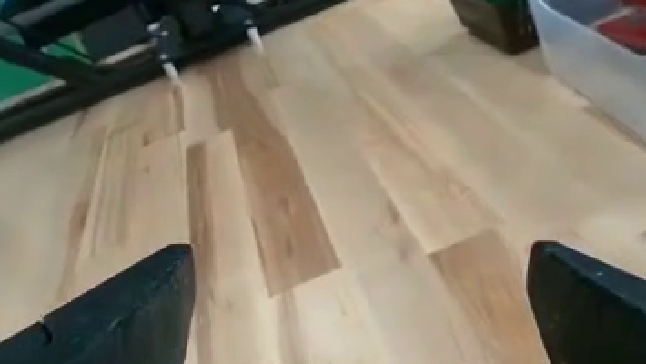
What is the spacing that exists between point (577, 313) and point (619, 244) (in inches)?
8.42

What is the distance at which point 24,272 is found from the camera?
1.432 ft

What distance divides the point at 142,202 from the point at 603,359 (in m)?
0.422

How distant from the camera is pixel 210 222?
409 mm

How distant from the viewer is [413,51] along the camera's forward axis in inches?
20.74

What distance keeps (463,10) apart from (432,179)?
20.8cm

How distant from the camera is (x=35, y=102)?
2.401 feet

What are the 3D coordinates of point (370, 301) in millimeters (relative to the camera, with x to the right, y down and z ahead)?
(24, 61, 302)

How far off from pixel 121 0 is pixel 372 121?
81.1 centimetres

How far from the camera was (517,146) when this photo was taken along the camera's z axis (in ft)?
1.201

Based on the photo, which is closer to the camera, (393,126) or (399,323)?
(399,323)

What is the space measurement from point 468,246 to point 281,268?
10.9 centimetres

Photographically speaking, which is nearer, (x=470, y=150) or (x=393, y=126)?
(x=470, y=150)

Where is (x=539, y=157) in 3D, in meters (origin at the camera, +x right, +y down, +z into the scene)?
(0.129, -0.015, 0.351)

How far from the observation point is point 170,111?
23.66 inches

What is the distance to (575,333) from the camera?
0.300 feet

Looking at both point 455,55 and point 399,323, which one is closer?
point 399,323

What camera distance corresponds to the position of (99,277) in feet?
1.309

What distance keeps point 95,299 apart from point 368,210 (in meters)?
0.289

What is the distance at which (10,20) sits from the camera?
1045mm

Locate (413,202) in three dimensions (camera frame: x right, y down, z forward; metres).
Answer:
(0.055, 0.012, 0.354)

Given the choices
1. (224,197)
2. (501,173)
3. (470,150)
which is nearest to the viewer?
(501,173)

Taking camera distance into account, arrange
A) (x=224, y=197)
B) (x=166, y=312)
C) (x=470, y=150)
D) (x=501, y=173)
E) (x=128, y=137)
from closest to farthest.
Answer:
(x=166, y=312), (x=501, y=173), (x=470, y=150), (x=224, y=197), (x=128, y=137)
